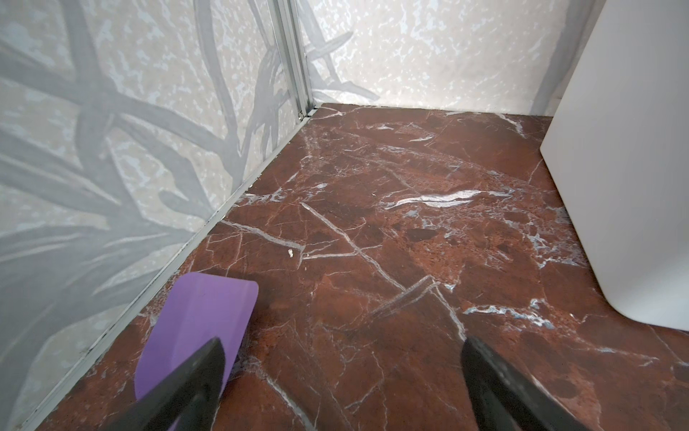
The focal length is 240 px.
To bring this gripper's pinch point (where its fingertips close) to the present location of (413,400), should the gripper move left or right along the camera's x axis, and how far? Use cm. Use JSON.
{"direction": "right", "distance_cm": 4.3}

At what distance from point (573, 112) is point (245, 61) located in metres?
0.395

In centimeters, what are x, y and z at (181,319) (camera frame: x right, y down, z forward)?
(-11.7, 7.1, 17.4)

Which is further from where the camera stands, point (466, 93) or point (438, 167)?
point (466, 93)

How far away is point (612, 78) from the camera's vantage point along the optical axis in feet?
0.581

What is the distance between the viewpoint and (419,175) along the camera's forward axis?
27.8 centimetres

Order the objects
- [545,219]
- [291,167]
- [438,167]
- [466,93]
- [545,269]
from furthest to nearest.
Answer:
[466,93] → [291,167] → [438,167] → [545,219] → [545,269]

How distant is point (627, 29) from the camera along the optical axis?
0.550 ft

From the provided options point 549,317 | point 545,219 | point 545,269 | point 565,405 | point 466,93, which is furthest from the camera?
point 466,93

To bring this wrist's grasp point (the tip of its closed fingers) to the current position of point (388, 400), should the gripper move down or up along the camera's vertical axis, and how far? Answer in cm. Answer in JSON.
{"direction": "down", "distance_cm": 5.4}

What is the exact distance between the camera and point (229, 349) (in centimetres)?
15.7

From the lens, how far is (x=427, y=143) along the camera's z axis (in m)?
0.317

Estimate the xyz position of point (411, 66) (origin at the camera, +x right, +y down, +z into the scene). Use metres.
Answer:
(0.109, -0.221, 0.385)

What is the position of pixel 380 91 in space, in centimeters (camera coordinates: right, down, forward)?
(6.7, -20.3, 42.6)

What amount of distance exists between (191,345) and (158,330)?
0.030 metres

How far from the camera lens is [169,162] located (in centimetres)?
28.0

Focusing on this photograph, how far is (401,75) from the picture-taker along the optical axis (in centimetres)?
40.0

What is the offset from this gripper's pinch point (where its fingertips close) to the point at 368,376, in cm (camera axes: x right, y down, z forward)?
(1.7, 4.6, 6.1)

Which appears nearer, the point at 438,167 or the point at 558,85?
the point at 438,167

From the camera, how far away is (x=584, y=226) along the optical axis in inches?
7.56

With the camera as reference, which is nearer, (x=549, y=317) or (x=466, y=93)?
(x=549, y=317)

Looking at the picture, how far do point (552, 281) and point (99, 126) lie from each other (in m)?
0.399

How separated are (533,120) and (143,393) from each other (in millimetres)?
476

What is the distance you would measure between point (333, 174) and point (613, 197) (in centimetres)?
24.0

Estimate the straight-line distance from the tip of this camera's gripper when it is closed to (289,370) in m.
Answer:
0.090

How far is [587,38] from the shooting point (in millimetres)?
298

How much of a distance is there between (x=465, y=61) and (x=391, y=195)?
251mm
